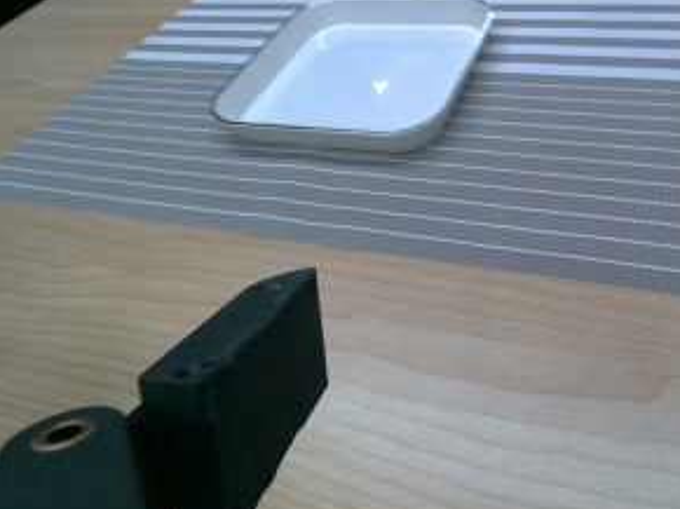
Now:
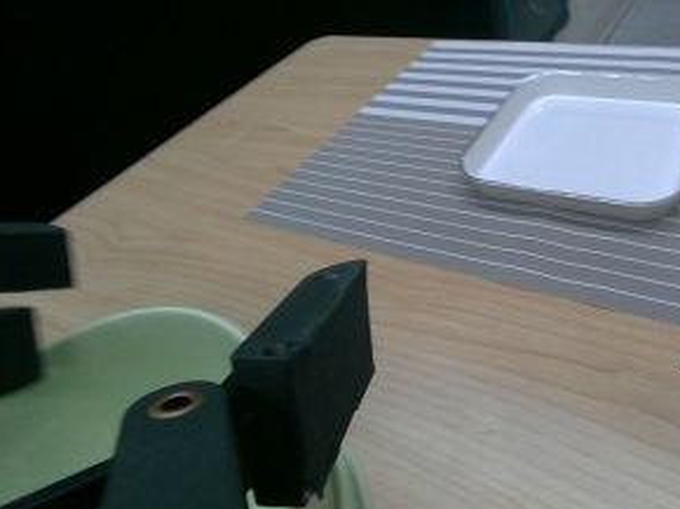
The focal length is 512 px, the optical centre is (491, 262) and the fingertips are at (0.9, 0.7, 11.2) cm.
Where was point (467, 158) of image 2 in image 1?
[222, 100]
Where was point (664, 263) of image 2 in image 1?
[422, 195]
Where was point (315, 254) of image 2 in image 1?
[41, 225]
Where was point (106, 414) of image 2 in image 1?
out of view
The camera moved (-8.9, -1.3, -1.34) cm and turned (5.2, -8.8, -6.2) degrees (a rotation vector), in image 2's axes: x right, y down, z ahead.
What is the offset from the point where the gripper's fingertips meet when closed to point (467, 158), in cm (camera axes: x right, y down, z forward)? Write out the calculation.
Match in image 1: (222, 100)
Lens distortion: small
Without the rotation = (222, 100) rotated by (-5.2, 8.8, 6.2) degrees = (335, 137)
Parallax in x = 335 - 467 = -132 px
Pixels from centre = 335 - 491 = -156 px
Depth = (focal length * move right - pixels from centre * move ahead) / parallax = (512 * (-8.9) - (-156) * (-1.34)) / (-132) = (-4556.8 - 209.04) / (-132) = -4765.84 / (-132) = 36.1 cm
Right of the camera = (x - centre x) * depth / focal length = (467 - 491) * 36.1 / 512 = -1.7 cm
Down from the camera = (y - centre y) * depth / focal length = (158 - 262) * 36.1 / 512 = -7.3 cm
From the fingertips = (right, down, depth) - fingertips = (-1.7, -7.3, 36.1) - (0.9, 0.7, 11.2) = (-2.6, -8.0, 24.9) cm
Would the fingertips close on that exact spot? no
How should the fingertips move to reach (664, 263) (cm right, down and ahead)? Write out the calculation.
Match in image 1: (422, 195)
Lens distortion: small
Without the rotation = (422, 195) rotated by (-5.2, 8.8, 6.2) degrees = (506, 239)
Parallax in x = 506 - 664 = -158 px
Pixels from centre = 506 - 491 = 15 px
Depth = (focal length * move right - pixels from centre * move ahead) / parallax = (512 * (-8.9) - 15 * (-1.34)) / (-158) = (-4556.8 - (-20.1)) / (-158) = -4536.7 / (-158) = 28.7 cm
Right of the camera = (x - centre x) * depth / focal length = (664 - 491) * 28.7 / 512 = 9.7 cm
Down from the camera = (y - centre y) * depth / focal length = (263 - 262) * 28.7 / 512 = 0.1 cm
From the fingertips = (right, down, depth) - fingertips = (9.7, 0.1, 28.7) - (0.9, 0.7, 11.2) = (8.8, -0.6, 17.5) cm
Would the fingertips close on that exact spot? no
